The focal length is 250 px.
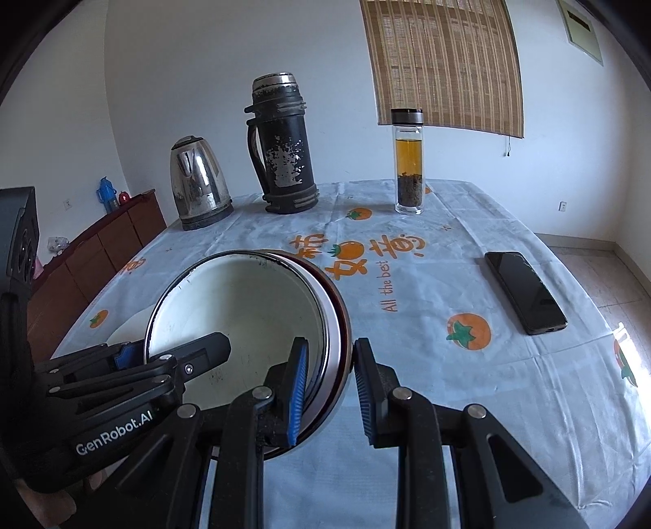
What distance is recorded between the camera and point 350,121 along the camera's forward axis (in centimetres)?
146.5

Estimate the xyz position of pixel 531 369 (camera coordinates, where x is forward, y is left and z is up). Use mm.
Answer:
(177, -205, -90)

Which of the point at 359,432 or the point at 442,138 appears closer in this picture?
the point at 359,432

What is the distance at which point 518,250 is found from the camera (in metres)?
0.34

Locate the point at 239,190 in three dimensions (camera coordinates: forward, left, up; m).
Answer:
(1.875, 0.726, 0.736)

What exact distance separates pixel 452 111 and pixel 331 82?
34.25 inches

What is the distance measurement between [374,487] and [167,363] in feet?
0.52

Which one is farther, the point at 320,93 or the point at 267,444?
the point at 320,93

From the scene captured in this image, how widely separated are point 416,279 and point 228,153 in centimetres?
191.3

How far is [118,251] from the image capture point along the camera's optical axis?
1.57 meters

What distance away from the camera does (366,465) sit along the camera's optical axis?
148 mm

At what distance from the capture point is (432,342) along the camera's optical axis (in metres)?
0.23

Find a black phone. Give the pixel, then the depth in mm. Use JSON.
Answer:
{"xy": [524, 291], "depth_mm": 255}

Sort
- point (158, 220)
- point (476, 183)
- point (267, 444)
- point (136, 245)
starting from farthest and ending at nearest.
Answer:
point (158, 220) → point (136, 245) → point (476, 183) → point (267, 444)

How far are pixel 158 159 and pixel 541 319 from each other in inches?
104.18

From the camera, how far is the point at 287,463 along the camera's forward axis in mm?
155

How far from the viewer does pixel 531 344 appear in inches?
7.86

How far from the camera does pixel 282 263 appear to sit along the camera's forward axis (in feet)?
0.45
